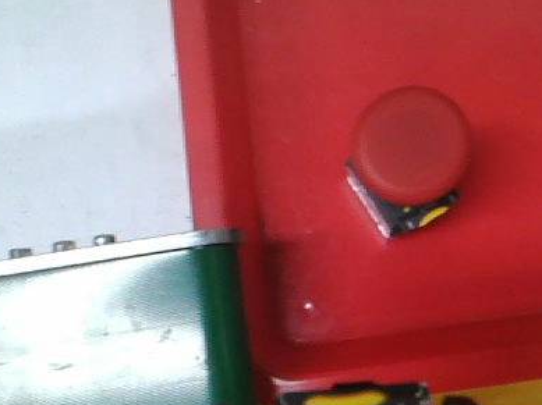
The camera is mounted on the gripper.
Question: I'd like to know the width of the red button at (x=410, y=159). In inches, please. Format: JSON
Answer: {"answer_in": 1.5}

